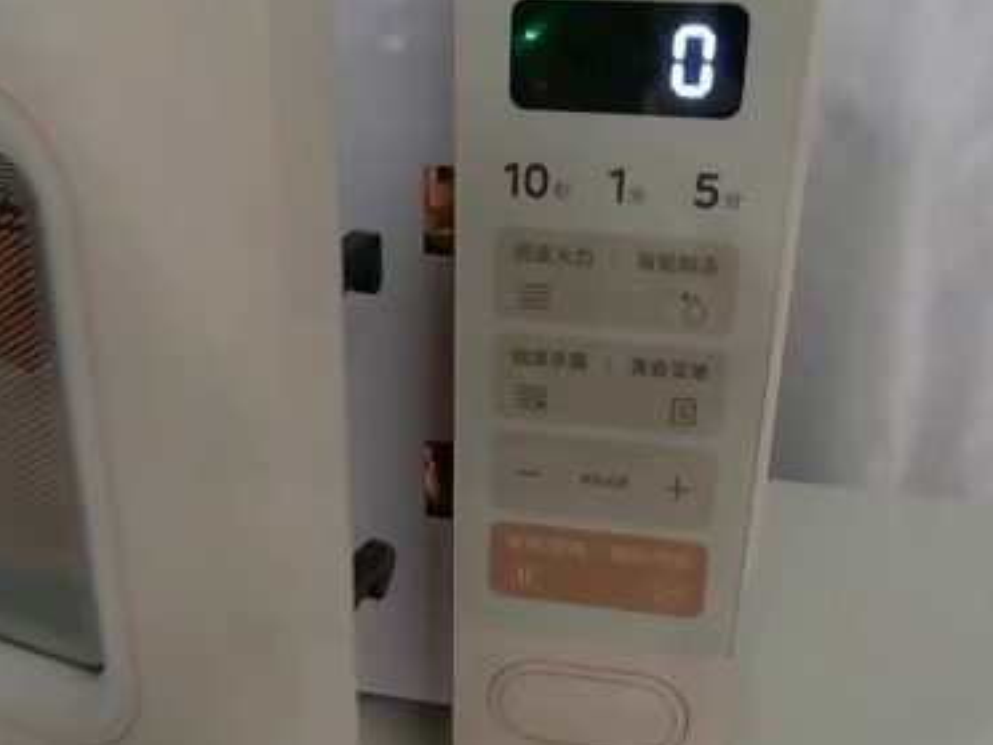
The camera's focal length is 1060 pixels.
- If I'm looking through this camera, how far away is the control panel?
- 26.1 cm
- how far away is the orange key from the camera in this shot
- 28.5 cm
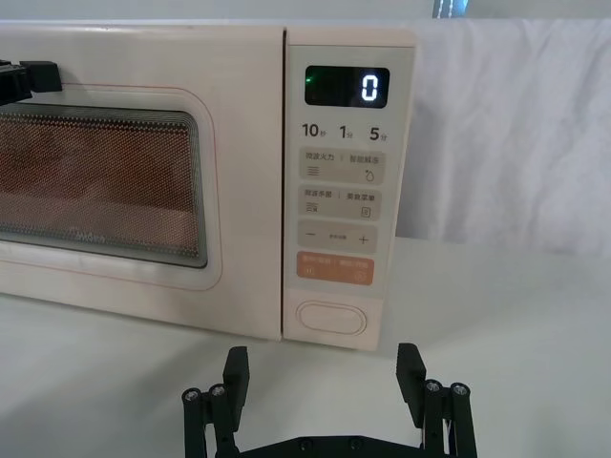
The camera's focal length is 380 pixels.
- If I'm looking through this camera, how far away is the button?
- 30.4 cm
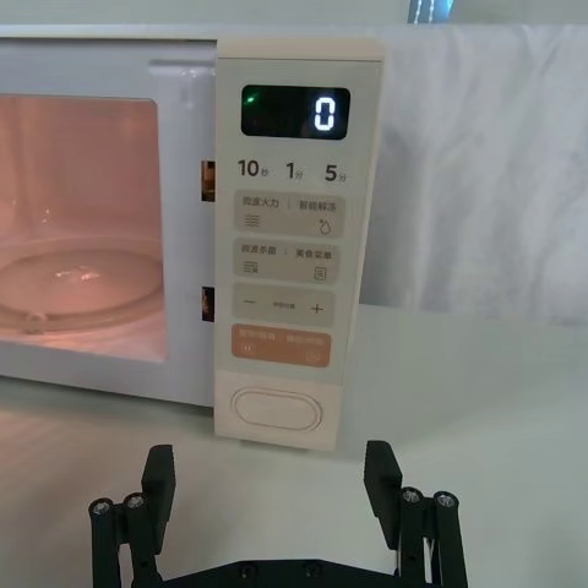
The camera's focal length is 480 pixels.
- If I'm looking through this camera, how far away is the wide cream button?
- 30.4 cm
